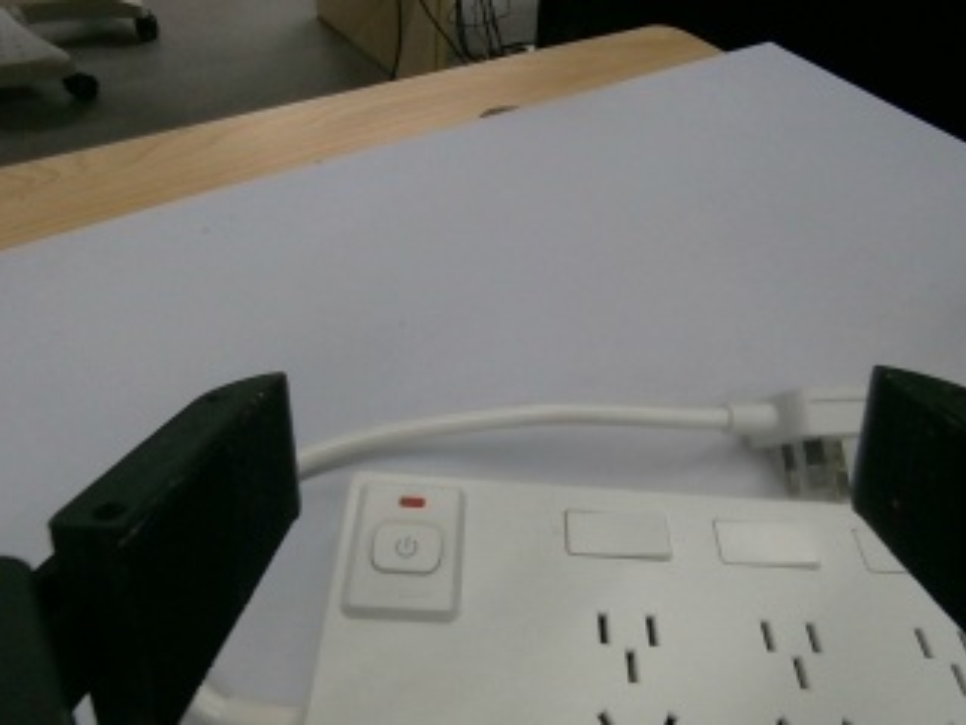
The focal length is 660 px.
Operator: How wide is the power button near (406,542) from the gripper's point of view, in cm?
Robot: About 1.7 centimetres.
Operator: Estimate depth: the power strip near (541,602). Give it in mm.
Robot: That's 169 millimetres.
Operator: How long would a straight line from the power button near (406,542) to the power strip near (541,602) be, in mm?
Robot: That's roughly 39 millimetres.
